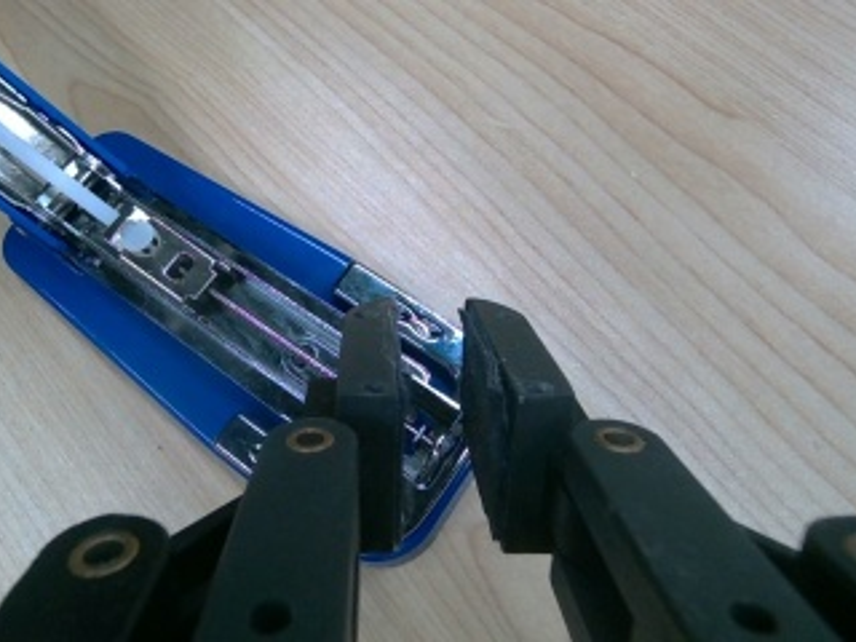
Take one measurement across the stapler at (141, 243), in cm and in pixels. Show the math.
True span ≈ 5.2 cm
Opposite edges: (83, 332), (190, 169)
Span in the image = √((190 - 83)² + (332 - 169)²) = 195 px
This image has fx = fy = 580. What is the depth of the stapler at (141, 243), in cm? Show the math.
Distance from the camera = focal length · true span / span in the image = 580 · 5.2 / 195 = 15.5 cm
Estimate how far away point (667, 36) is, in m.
0.170
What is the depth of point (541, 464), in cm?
7.4
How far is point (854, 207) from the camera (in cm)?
15.1
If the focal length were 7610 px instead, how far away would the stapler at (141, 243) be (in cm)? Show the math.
Distance from the camera = focal length · true span / span in the image = 7610 · 5.2 / 195 = 202.9 cm
